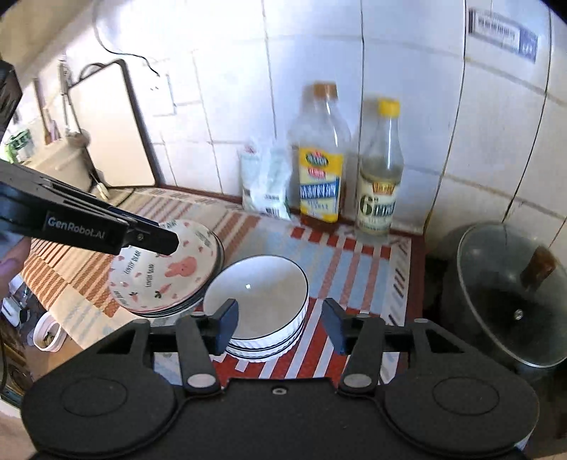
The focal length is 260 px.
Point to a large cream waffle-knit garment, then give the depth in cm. Not in the image.
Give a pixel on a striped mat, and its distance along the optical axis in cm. <358, 268>, 42.2 centimetres
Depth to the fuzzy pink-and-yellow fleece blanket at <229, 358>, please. Not in the image.
